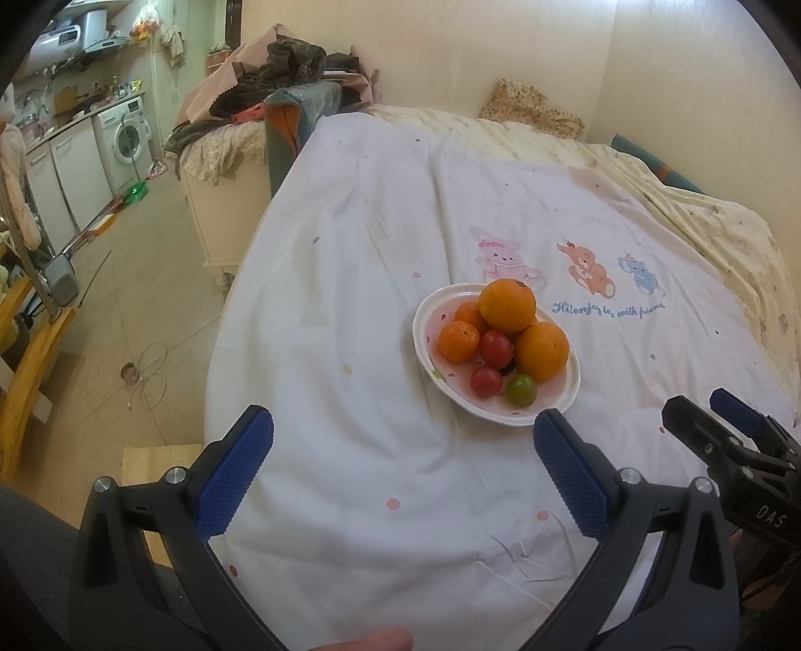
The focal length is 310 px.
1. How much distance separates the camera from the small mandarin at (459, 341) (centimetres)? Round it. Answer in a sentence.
The distance between the lens and the small mandarin at (459, 341) is 30 centimetres.
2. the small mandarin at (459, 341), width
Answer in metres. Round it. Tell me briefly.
The small mandarin at (459, 341) has a width of 0.04 metres.
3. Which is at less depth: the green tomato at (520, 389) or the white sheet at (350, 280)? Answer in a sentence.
Of the green tomato at (520, 389) and the white sheet at (350, 280), the camera is closer to the green tomato.
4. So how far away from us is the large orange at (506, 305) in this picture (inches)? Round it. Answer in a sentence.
Along the camera's viewing axis, the large orange at (506, 305) is 12 inches out.
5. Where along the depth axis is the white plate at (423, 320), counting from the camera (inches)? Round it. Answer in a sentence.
In this image, the depth of the white plate at (423, 320) is roughly 13 inches.
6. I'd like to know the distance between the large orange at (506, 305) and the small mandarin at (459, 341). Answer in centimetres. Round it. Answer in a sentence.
The distance from the large orange at (506, 305) to the small mandarin at (459, 341) is 6 centimetres.
